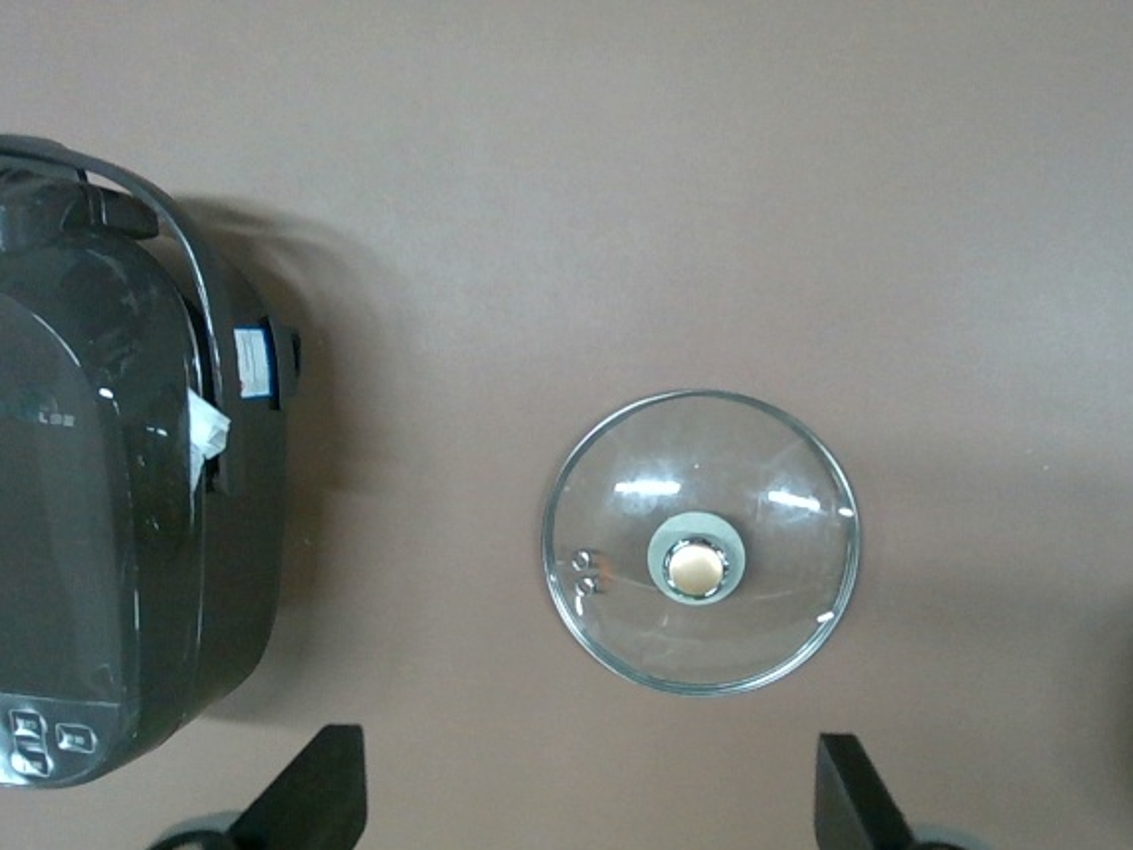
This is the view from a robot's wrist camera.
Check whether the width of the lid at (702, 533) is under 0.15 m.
No.
